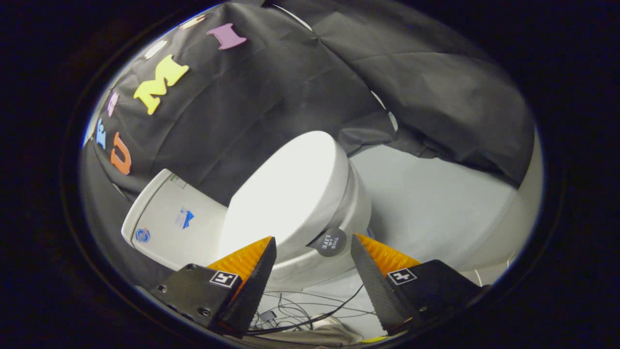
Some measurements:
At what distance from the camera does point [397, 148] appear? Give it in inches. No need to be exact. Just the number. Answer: 28
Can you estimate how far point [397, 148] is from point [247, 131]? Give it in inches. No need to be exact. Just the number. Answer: 33
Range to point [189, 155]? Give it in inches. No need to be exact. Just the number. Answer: 29
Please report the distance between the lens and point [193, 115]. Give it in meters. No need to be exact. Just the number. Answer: 0.60
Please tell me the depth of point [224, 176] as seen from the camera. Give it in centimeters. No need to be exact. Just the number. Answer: 91
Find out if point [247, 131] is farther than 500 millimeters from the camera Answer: yes
